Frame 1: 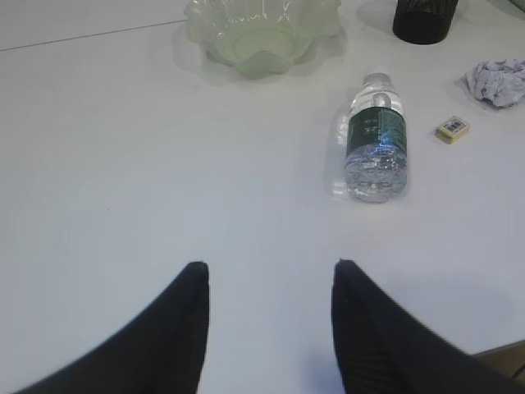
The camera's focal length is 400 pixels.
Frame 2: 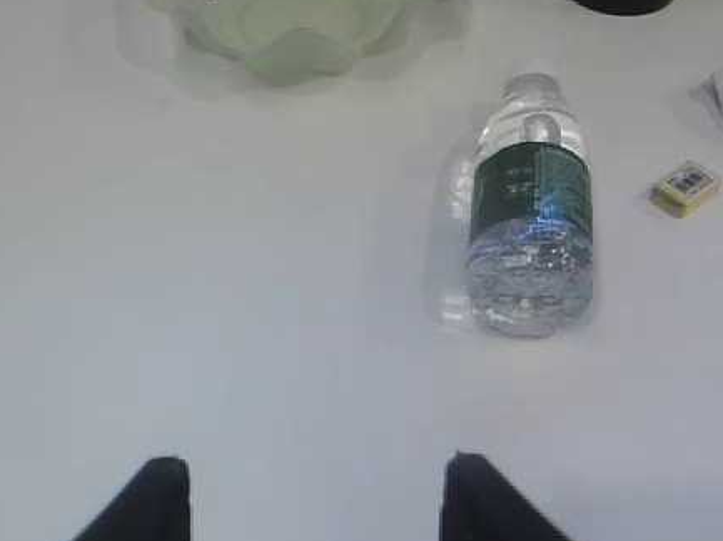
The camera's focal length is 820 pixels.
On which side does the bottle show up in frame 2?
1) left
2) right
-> 2) right
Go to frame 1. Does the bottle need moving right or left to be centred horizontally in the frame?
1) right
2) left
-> 2) left
